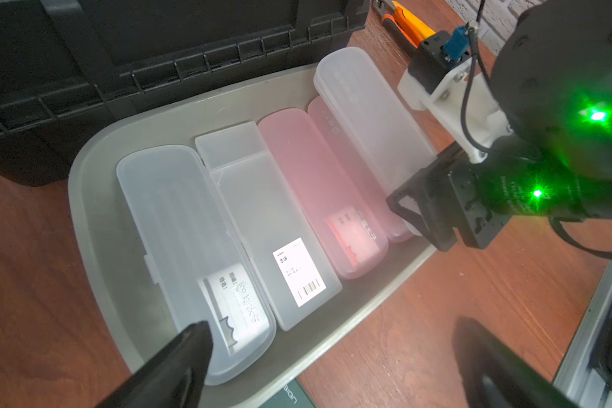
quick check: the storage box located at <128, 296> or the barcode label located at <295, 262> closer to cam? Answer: the storage box
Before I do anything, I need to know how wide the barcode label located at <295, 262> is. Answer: 3.2 centimetres
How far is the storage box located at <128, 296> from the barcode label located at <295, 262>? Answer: 13.6 centimetres
